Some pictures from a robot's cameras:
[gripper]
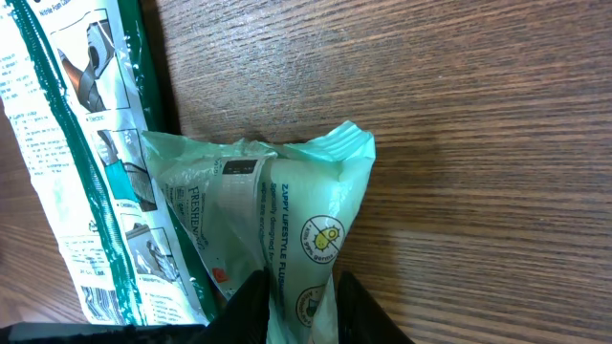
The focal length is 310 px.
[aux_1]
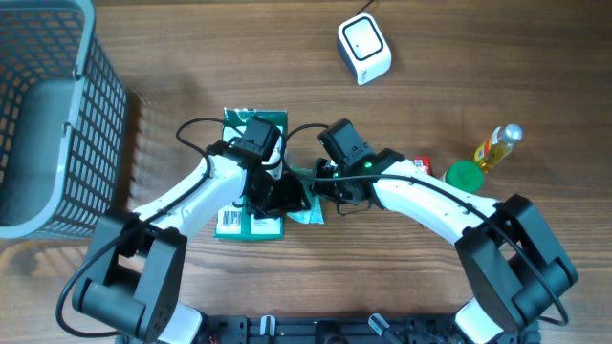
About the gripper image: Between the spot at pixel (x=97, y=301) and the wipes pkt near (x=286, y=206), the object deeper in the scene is the spot at pixel (x=97, y=301).
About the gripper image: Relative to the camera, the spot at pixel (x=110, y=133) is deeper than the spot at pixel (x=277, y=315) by 54 mm.
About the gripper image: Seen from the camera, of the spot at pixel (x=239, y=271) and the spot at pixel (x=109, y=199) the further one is the spot at pixel (x=109, y=199).
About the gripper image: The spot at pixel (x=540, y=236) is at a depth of 89 mm.
